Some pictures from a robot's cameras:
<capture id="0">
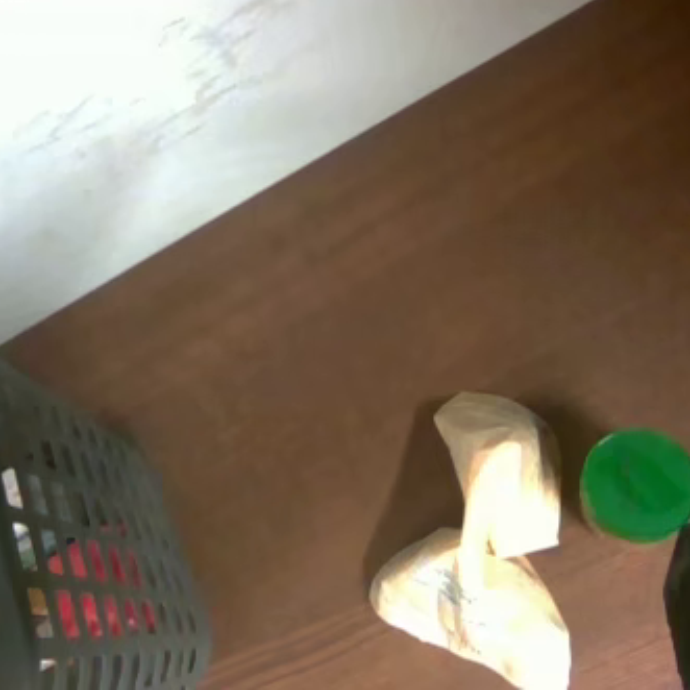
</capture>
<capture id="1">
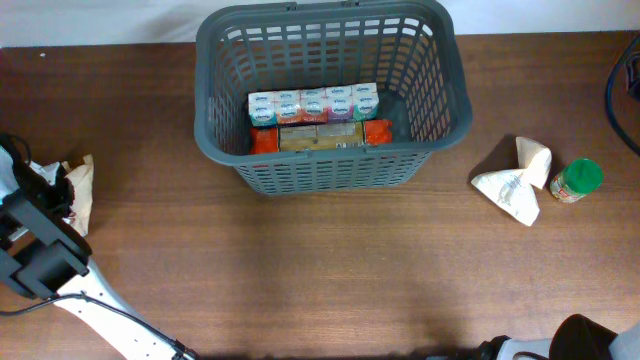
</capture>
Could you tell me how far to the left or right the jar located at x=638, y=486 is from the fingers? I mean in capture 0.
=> Right: 18.9 cm.
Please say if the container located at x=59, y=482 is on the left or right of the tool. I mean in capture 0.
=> Left.
